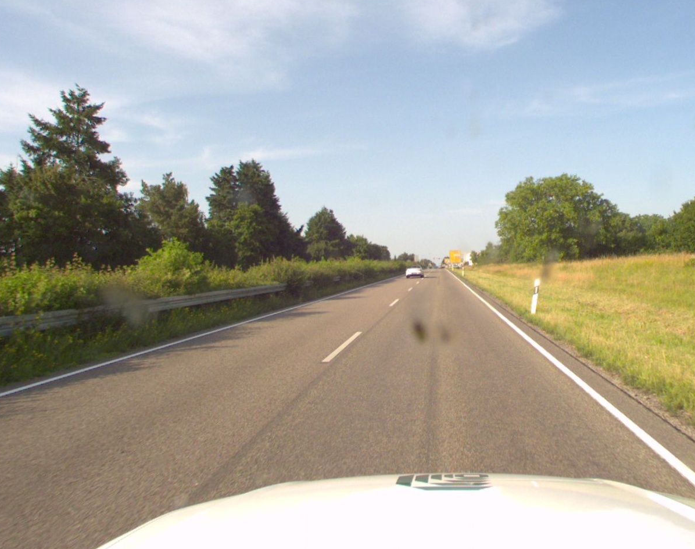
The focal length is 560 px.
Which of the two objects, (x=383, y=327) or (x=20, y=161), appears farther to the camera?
(x=20, y=161)

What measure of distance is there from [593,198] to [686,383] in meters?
54.7

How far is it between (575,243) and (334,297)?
124 ft

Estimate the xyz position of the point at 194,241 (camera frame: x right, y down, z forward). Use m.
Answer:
(-16.41, -3.66, 66.29)

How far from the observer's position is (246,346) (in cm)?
1121

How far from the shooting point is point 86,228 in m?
40.5

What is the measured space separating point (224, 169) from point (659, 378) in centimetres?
7933

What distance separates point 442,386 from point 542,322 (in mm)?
7300

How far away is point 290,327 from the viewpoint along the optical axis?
47.1 ft

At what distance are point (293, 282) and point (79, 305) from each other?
1460cm

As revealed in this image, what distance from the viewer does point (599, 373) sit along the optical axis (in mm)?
7278

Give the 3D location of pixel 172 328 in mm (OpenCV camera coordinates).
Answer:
(-3722, 1167, 13274)

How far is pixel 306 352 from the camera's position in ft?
33.1

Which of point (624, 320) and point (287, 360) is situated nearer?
point (287, 360)

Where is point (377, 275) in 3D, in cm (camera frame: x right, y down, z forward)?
(351, 11, 5871)

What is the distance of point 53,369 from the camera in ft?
31.1

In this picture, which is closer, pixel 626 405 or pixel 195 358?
pixel 626 405

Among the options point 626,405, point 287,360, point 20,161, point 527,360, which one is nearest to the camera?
point 626,405

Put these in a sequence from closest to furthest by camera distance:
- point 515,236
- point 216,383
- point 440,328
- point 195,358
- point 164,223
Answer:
point 216,383, point 195,358, point 440,328, point 515,236, point 164,223

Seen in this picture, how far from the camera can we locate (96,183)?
1908 inches

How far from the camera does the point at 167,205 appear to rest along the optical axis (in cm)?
6188

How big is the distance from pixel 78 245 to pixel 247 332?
34282mm

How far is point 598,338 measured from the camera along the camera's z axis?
383 inches
